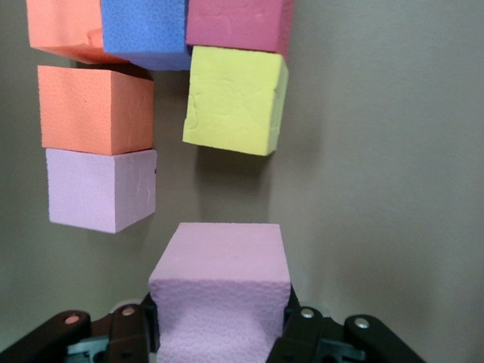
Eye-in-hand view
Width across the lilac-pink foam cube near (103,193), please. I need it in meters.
Roughly 0.057 m.
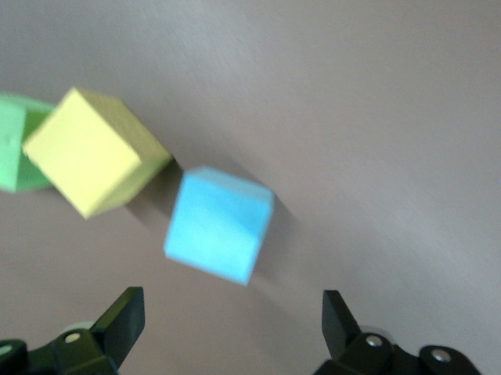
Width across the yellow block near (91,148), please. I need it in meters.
Roughly 0.090 m.
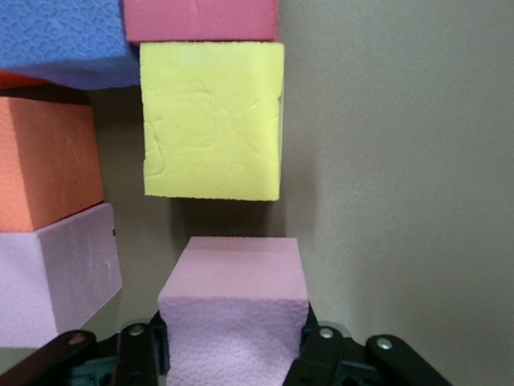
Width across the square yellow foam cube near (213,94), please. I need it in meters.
Roughly 0.055 m.
